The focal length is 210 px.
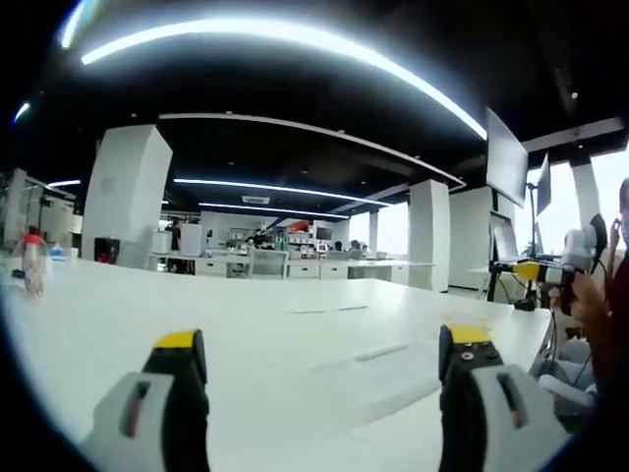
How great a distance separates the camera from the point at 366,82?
193.5 cm

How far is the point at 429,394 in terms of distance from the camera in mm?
190

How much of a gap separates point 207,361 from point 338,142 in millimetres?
3579

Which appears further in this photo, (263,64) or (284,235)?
(284,235)

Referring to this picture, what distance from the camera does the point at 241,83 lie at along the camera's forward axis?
1.865m

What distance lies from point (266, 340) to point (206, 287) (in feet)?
1.852

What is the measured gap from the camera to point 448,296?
2.557ft

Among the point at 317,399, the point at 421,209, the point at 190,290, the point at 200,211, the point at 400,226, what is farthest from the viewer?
the point at 400,226

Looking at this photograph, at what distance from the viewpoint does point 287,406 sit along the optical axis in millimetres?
189

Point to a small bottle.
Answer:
[35, 262]

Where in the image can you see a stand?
(506,157)

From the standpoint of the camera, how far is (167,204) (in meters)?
4.852

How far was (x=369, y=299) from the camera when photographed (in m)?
0.810

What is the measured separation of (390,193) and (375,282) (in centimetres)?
493.9

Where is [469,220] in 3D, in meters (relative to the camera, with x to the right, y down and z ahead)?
(3.909, -0.383, 4.375)

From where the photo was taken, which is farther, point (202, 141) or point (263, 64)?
point (202, 141)

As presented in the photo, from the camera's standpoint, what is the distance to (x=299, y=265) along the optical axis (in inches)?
104.75

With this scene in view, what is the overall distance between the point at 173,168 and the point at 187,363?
520.8 centimetres

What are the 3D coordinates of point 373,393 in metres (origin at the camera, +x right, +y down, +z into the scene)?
(0.075, 0.217, 0.216)
